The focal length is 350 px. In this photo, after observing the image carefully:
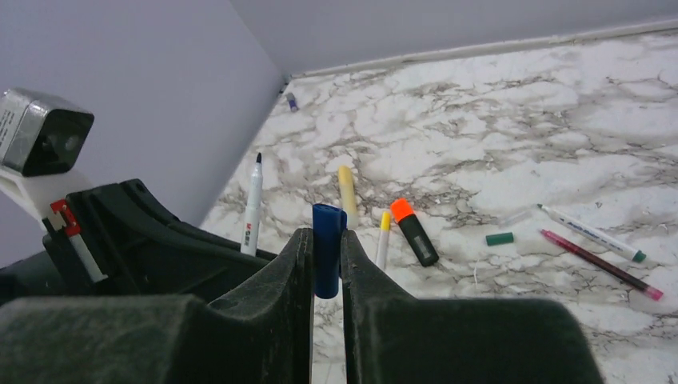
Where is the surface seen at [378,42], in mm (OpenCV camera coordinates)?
(79, -319, 729)

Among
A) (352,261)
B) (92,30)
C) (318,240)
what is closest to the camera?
(352,261)

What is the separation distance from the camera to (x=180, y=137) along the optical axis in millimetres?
712

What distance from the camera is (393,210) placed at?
0.497 metres

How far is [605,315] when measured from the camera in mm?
334

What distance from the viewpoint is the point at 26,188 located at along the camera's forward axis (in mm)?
178

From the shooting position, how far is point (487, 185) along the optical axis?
468 millimetres

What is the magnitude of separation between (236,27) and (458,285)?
738 mm

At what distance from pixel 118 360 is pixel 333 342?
44.9cm

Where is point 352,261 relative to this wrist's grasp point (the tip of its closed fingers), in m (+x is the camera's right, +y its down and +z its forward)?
(0.009, 0.001, -0.045)

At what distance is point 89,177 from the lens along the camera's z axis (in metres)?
0.581

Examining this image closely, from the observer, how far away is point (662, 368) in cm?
29.8

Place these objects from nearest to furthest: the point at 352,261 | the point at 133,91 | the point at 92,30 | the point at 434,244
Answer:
the point at 352,261, the point at 434,244, the point at 92,30, the point at 133,91

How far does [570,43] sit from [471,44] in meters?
0.164

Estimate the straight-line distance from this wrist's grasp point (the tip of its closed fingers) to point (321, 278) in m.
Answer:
0.018

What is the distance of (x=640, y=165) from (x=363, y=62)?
21.41 inches

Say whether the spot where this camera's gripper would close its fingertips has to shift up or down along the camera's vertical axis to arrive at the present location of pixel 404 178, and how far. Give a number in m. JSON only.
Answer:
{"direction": "up", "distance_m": 0.042}

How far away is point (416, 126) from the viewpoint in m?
0.589

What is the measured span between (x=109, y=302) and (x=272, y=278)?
0.058 metres

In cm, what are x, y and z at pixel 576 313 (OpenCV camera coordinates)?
(23.7, 12.0, 34.6)

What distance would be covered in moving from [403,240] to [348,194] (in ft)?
0.393

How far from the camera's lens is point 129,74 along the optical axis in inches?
24.54

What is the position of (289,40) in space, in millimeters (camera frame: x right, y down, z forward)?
(-123, -364, 819)

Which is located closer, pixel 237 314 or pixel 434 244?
pixel 237 314

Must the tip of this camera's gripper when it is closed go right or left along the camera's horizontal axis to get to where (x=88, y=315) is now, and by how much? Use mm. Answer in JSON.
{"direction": "left", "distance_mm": 19}

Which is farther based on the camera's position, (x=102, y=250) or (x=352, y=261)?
(x=102, y=250)

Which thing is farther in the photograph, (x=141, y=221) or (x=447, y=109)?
(x=447, y=109)
